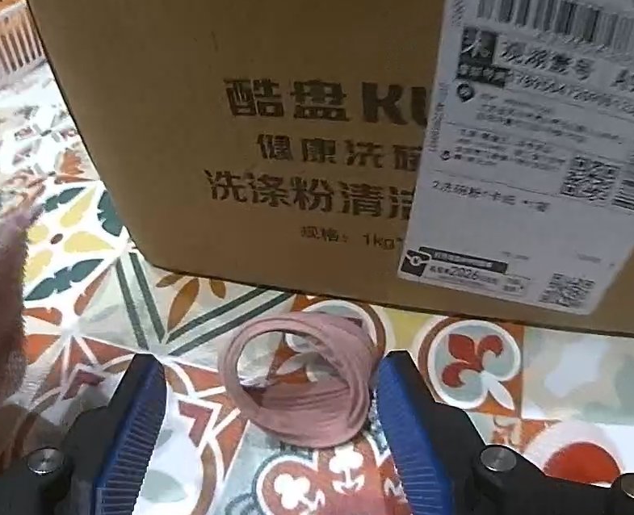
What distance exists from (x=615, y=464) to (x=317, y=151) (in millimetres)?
144

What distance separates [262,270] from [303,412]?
0.196 ft

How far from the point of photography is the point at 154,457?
15.6 cm

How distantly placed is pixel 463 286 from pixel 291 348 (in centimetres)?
6.6

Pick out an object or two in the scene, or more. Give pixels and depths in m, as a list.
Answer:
- cardboard box [392, 113]: 0.124 m

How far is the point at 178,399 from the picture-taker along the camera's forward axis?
0.17 m

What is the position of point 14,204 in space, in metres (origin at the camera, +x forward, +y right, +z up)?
(0.266, -0.186, 0.031)

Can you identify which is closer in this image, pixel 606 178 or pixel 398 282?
pixel 606 178

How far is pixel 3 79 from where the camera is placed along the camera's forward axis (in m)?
0.41

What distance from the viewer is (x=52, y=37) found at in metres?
0.13

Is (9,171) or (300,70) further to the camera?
(9,171)

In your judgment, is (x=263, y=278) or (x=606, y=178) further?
(x=263, y=278)

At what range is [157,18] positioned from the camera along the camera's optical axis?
0.12m

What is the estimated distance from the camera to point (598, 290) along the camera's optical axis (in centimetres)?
15.3

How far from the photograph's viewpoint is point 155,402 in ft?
0.36

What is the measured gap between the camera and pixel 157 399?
111 mm

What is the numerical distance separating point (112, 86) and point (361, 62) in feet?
0.26

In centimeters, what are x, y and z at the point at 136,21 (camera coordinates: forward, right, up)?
(11.9, -4.9, 6.5)
